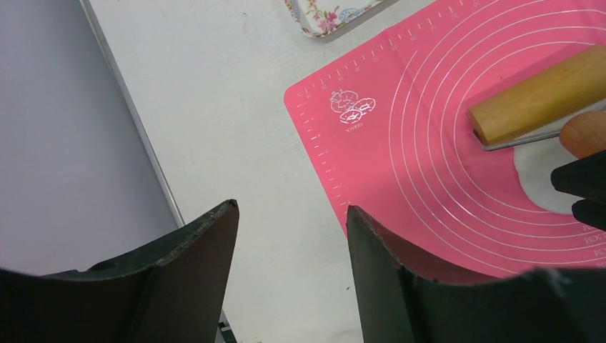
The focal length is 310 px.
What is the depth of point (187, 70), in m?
0.381
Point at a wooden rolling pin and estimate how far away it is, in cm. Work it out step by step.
Position in the image: (567, 88)
Endpoints: (534, 76), (555, 120)
Apparent size = √((555 - 534)² + (120 - 76)²) = 49 px
Real size ≈ 3.8 cm
Depth = focal length · real size / apparent size = 310 · 3.8 / 49 = 24.0 cm
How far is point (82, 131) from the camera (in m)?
0.380
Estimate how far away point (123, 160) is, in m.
0.415
